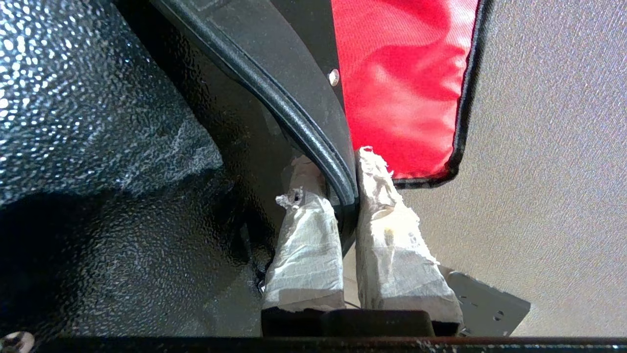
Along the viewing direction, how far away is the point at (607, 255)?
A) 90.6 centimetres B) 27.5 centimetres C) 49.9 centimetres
B)
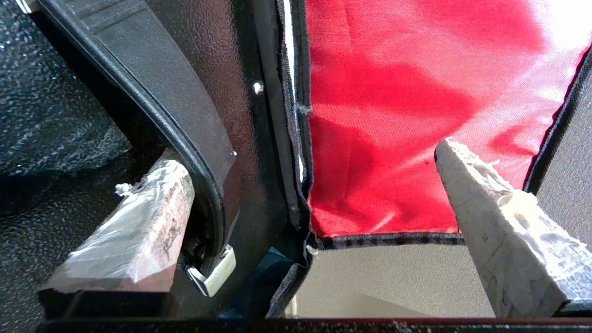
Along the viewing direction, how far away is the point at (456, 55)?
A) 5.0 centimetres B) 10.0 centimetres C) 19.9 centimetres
C)
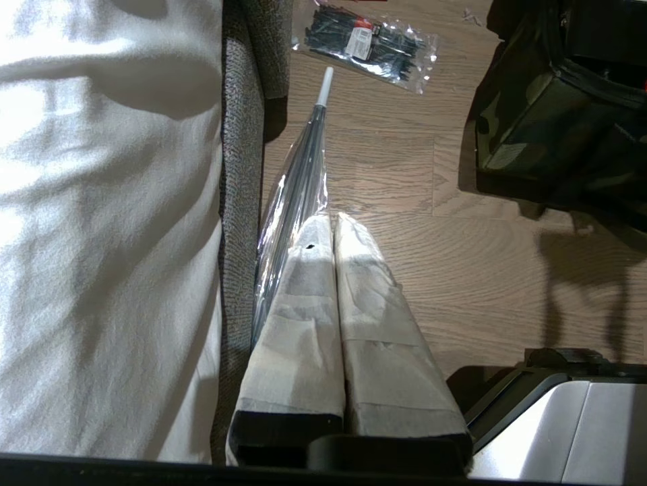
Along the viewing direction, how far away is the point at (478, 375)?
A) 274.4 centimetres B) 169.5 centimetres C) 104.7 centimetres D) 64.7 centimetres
D)
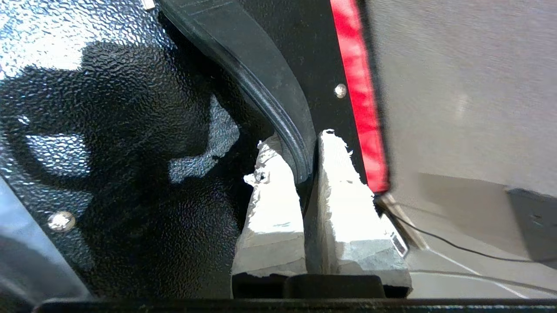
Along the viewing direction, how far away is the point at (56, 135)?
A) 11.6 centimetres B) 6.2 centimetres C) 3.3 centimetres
A)
